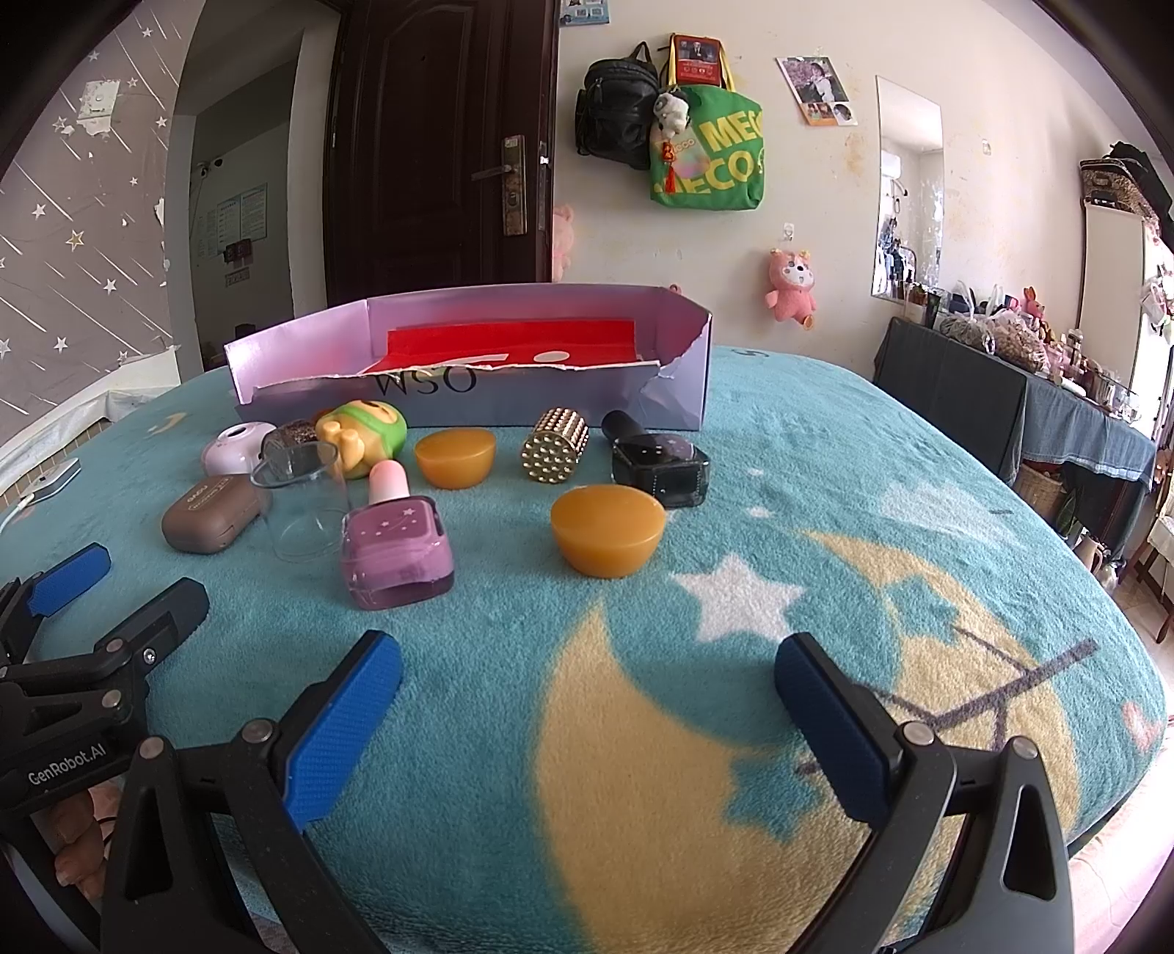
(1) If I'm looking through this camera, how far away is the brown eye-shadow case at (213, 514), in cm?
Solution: The camera is 13.6 centimeters from the brown eye-shadow case at (213, 514).
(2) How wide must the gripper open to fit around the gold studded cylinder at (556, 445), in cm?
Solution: Approximately 2.4 centimeters.
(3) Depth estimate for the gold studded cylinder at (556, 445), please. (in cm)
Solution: Looks like 18.3 centimeters.
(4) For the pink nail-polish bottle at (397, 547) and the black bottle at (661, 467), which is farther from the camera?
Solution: The black bottle is further.
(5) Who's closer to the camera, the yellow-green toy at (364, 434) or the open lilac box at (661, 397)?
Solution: The yellow-green toy sits closer.
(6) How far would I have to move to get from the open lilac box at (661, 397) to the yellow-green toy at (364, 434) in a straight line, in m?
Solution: Just about 0.148 meters.
